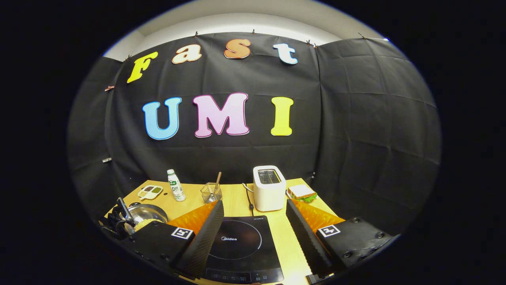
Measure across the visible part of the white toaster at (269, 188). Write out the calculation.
Real size ≈ 12.8 cm
Opposite edges: (253, 188), (286, 188)
Size in pixels = 286 − 253 = 33 px
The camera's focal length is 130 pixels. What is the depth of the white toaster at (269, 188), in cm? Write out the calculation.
Depth = focal length × real size ÷ size in pixels = 130 × 12.8 ÷ 33 = 50.4 cm
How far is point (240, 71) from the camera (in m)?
0.785
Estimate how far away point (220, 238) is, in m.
0.294
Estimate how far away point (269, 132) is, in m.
0.909
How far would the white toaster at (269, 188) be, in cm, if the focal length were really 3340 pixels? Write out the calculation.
Depth = focal length × real size ÷ size in pixels = 3340 × 12.8 ÷ 33 = 1295.5 cm
